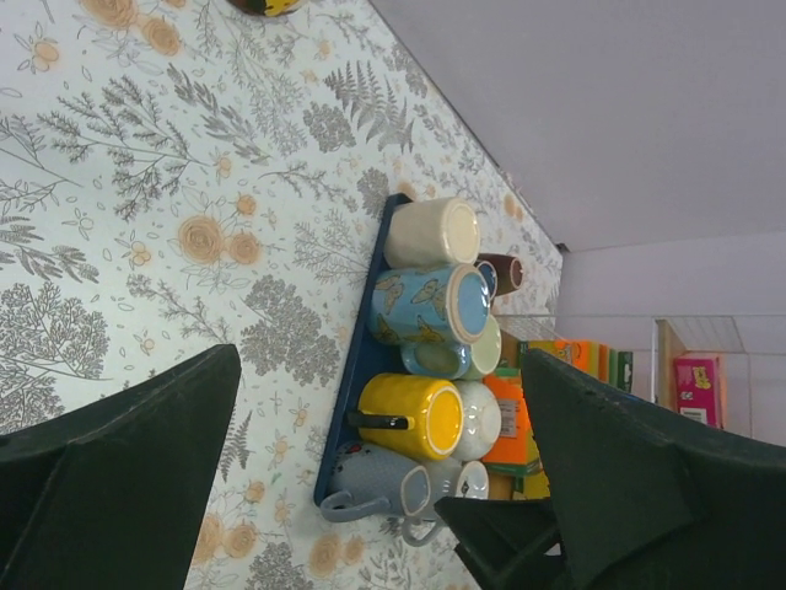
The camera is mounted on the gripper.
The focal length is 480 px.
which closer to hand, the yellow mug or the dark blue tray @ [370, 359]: the yellow mug
